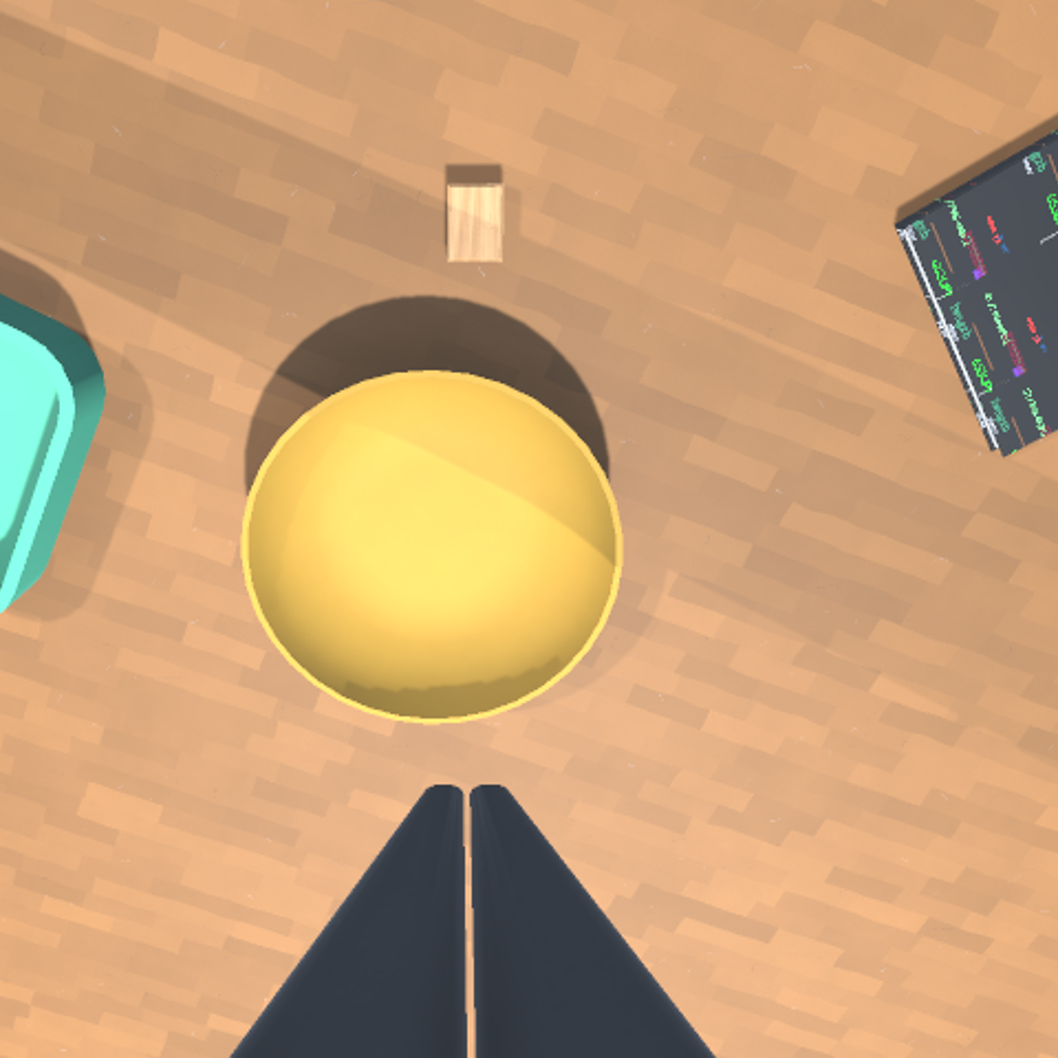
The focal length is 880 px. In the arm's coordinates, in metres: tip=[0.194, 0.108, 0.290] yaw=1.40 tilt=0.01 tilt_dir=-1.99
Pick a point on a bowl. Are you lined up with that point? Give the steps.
Bowl: pixel (430, 547)
Where the gripper would land: (463, 406)
Error right in the image ≈ -0.017 m
Error up in the image ≈ -0.075 m
Image right, in the arm's axes = (cos(yaw), sin(yaw)) = (cos(1.40), sin(1.40)) = (0.170, 0.985)
Image up, in the arm's axes = (-sin(yaw), cos(yaw)) = (-0.985, 0.170)
Move = error right × image right + error up × image up = -0.017 × (0.170, 0.985) + (-0.075) × (-0.985, 0.170) = (0.071, -0.029) m
Goal = tip + move = (0.194, 0.108) + (0.071, -0.029) = (0.265, 0.079) m
Length of the move = √(0.071² + (-0.029)²) = 0.077 m
Lined up (within 0.02 m)? 0.077 ≥ 0.02, so no
